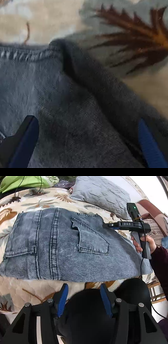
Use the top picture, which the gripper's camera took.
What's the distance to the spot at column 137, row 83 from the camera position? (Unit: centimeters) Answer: Roughly 15 centimeters
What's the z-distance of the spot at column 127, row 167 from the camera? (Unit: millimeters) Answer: Roughly 110 millimeters
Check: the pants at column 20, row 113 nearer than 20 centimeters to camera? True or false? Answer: True
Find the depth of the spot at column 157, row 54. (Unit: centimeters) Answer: Roughly 16 centimeters
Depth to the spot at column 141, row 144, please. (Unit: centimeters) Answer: Roughly 10 centimeters
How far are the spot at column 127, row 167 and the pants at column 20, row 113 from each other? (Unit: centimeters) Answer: Roughly 10 centimeters
